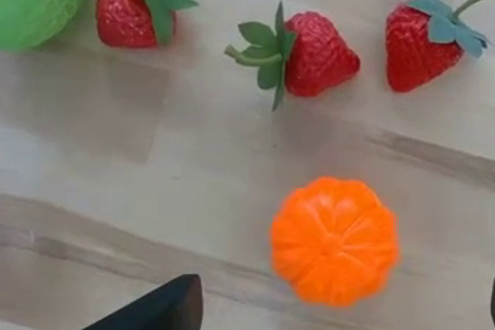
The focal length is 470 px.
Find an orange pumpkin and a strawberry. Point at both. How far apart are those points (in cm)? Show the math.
Orange pumpkin: pixel (333, 230), depth ≈ 17.4 cm
Strawberry: pixel (304, 59), depth ≈ 17.9 cm
Gap across the image ≈ 6.6 cm
Depth gap = 17.9 − 17.4 = 0.5 cm
Distance = √(gap across the image² + depth gap²) = √(6.6² + 0.5²) = 6.6 cm
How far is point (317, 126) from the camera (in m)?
0.209
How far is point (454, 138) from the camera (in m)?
0.207
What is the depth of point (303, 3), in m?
0.206
